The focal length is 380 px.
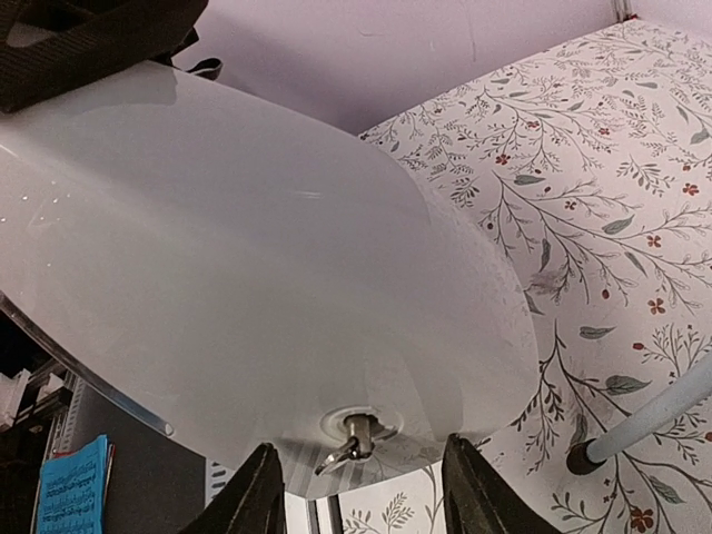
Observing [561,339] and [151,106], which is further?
[561,339]

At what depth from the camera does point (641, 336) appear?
208 millimetres

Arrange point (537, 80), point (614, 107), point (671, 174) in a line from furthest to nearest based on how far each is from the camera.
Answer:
1. point (537, 80)
2. point (614, 107)
3. point (671, 174)

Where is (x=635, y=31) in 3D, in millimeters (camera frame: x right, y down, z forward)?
(481, -404, 446)

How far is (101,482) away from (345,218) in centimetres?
47.9

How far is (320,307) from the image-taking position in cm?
6.6

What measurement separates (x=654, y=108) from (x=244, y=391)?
1.635 feet

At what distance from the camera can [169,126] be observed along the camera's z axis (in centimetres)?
7.1

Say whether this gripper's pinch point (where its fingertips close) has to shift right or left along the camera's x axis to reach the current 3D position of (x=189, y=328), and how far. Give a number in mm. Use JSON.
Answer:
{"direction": "left", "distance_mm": 34}

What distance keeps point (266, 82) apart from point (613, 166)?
1.742ft

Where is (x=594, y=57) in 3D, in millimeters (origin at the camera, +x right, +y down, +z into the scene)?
(367, -322, 447)

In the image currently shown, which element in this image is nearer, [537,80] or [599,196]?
[599,196]

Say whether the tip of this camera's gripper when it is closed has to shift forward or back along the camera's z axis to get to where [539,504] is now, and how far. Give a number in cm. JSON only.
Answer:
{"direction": "forward", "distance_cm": 8.4}

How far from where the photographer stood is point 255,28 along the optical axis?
511mm

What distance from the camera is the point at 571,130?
14.52 inches

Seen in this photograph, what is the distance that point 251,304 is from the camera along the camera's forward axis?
6.4 centimetres

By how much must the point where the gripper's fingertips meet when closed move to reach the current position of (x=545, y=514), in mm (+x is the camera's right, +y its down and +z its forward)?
(110, 95, 78)

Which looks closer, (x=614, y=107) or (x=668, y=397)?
(x=668, y=397)

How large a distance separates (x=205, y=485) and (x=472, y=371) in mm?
322

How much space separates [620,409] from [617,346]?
46 mm

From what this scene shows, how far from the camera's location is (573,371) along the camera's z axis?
0.221 m

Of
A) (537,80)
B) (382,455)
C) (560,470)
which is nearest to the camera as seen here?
(382,455)

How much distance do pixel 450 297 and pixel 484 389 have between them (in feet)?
0.078

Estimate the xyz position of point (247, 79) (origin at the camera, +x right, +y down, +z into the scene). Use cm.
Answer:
(-18.5, -31.1, 56.7)

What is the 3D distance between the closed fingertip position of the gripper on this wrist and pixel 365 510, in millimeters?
175

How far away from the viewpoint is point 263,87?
0.581 metres

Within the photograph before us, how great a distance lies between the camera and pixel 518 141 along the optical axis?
1.307 ft
